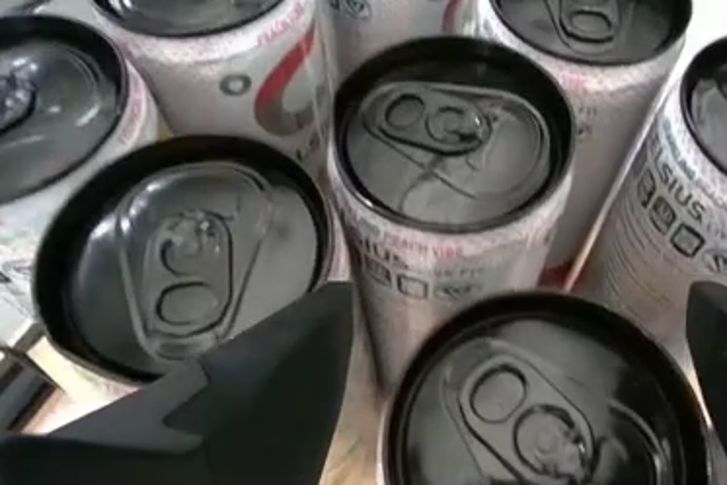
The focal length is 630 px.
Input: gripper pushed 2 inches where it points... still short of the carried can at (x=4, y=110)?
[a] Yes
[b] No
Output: [b] No
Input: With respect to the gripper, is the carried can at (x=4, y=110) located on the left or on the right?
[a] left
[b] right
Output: [a] left
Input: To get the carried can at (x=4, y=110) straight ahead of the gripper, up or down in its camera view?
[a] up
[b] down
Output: [a] up
